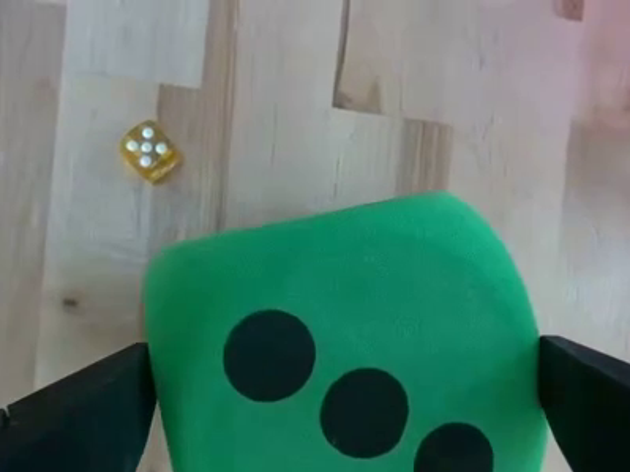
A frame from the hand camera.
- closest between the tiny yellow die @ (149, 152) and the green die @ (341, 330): green die
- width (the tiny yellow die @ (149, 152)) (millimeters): 16
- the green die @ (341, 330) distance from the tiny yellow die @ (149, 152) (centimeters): 9
